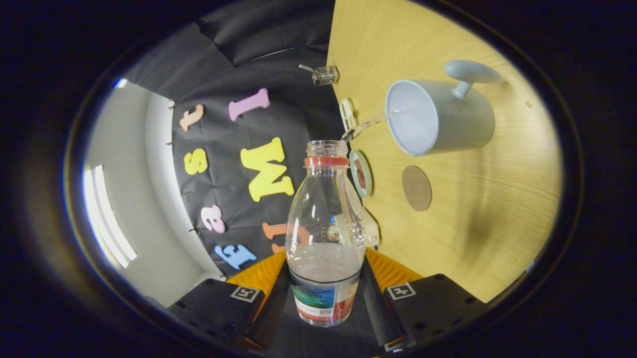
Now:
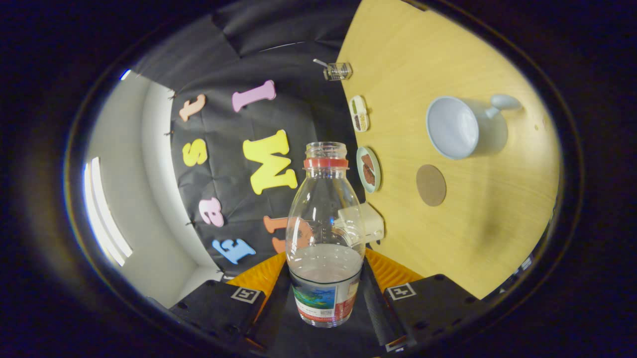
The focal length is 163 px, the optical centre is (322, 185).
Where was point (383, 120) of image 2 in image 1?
[369, 122]
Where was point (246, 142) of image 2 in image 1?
[243, 151]
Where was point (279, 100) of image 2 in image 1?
[273, 108]
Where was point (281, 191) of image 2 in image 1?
[279, 198]
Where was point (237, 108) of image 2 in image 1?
[233, 117]
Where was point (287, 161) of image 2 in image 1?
[283, 168]
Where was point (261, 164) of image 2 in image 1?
[258, 172]
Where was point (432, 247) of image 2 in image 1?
[422, 254]
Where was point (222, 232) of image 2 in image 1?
[224, 238]
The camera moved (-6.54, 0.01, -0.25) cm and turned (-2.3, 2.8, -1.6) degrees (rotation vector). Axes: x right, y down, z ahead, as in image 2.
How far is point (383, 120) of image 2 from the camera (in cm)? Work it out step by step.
Match in image 1: (369, 122)
Lens distortion: too large to triangulate
Depth ≈ 47.1 cm
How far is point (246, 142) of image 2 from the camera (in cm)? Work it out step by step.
Match in image 1: (243, 151)
Lens distortion: too large to triangulate
Depth ≈ 84.6 cm
